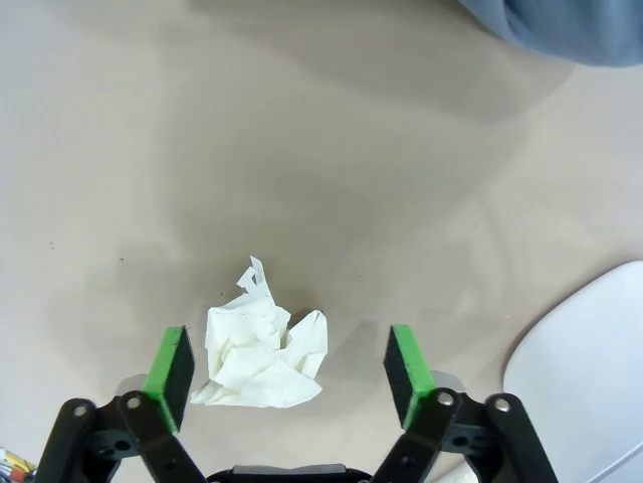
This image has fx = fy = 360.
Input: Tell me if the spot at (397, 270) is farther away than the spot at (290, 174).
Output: yes
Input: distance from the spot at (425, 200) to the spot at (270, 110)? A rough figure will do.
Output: As the crow flies, the spot at (425, 200) to the spot at (270, 110) is 6 centimetres.
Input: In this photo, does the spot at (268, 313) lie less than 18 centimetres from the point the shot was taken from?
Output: yes
